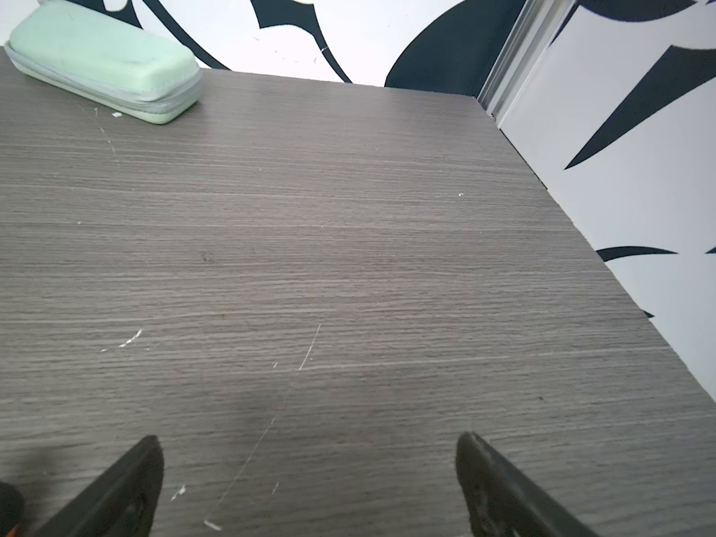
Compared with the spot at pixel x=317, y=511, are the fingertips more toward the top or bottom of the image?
top

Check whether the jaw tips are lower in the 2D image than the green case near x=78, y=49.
yes

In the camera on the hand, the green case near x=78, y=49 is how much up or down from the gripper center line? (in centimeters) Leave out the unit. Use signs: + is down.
-13

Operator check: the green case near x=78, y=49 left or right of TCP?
left

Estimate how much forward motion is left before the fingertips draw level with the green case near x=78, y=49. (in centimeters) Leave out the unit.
23

